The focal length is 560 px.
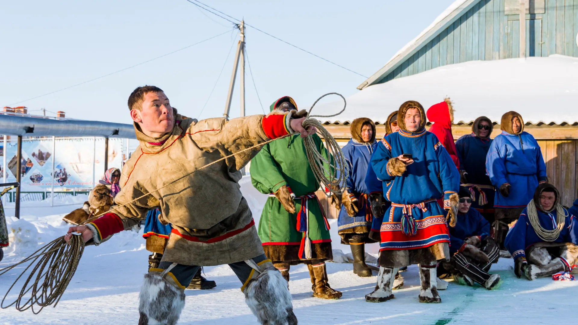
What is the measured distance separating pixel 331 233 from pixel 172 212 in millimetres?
4903

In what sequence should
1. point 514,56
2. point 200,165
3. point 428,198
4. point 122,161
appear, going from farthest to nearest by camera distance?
point 122,161 > point 514,56 > point 428,198 > point 200,165

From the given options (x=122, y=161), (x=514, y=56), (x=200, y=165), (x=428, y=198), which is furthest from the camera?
(x=122, y=161)

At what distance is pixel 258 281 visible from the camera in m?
2.99

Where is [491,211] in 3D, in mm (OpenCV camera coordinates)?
(2446, 591, 6730)

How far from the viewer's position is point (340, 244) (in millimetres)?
7363

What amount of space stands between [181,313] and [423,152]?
2.27 m

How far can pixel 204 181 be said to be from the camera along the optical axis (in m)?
2.94

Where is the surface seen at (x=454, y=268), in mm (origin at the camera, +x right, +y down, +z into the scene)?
(1579, 1008, 5309)

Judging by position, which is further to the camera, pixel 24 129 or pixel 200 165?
pixel 24 129

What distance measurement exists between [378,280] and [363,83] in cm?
800

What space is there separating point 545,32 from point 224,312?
33.5ft

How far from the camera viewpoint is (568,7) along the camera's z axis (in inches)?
453

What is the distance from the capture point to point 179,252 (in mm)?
3057

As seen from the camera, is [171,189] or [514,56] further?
[514,56]

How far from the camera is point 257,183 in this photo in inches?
198

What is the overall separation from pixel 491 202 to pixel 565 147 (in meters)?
2.25

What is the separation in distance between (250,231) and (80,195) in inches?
662

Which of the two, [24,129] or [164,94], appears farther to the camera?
[24,129]

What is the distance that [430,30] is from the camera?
39.1ft

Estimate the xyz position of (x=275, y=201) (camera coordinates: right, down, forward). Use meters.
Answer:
(-0.12, 0.34, 4.95)

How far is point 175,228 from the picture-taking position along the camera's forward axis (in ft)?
10.3

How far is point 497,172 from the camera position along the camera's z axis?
20.7ft
